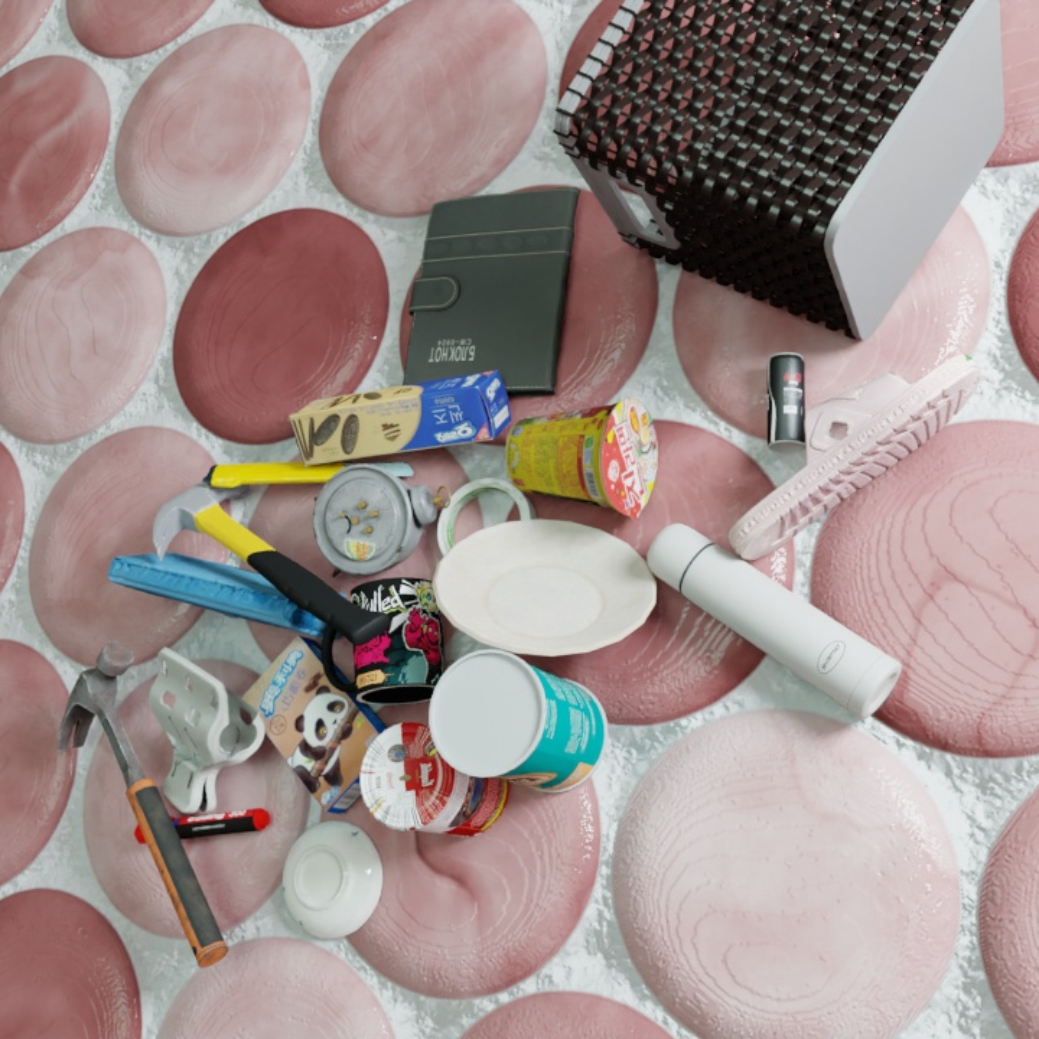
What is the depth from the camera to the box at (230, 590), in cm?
128.8
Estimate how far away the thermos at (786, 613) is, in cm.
107.8
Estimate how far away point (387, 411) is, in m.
1.236
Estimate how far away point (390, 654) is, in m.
1.162
